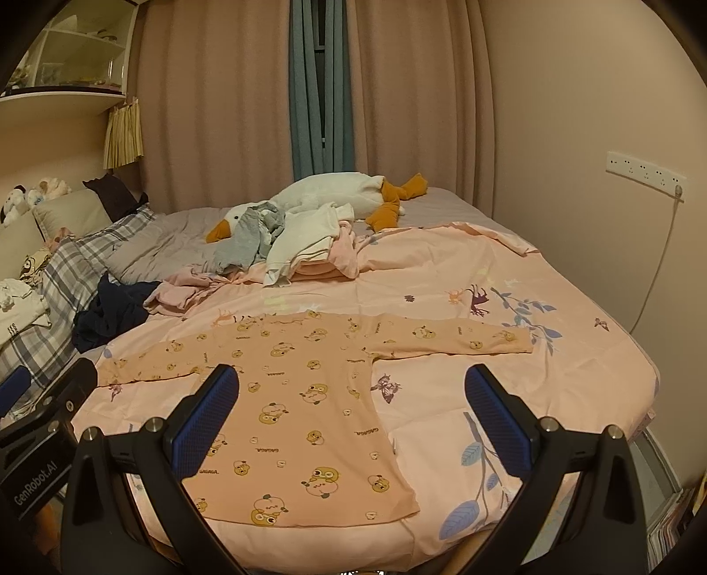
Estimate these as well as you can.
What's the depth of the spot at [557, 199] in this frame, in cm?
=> Its depth is about 102 cm.
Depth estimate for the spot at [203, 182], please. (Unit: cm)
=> About 140 cm from the camera.
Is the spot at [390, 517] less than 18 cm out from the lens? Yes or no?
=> No.
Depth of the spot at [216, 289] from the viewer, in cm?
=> Somewhere near 78 cm.
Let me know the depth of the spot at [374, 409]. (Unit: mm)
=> Its depth is about 395 mm.
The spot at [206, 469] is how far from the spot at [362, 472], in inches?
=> approx 9 in
